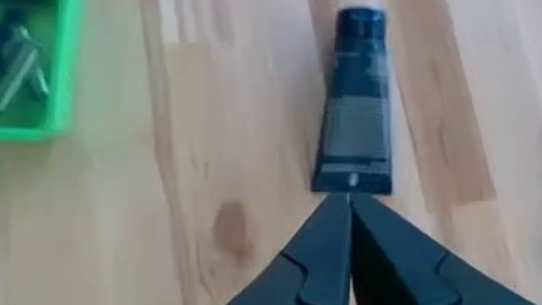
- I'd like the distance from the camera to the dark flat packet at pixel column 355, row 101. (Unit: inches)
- 10.2 in
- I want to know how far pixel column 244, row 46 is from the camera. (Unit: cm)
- 27.9 cm
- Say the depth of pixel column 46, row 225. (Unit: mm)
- 257 mm
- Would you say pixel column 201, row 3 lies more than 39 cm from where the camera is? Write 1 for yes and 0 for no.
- 0
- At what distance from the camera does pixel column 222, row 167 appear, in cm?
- 26.6 cm
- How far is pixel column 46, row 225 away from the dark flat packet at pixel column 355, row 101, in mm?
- 172 mm
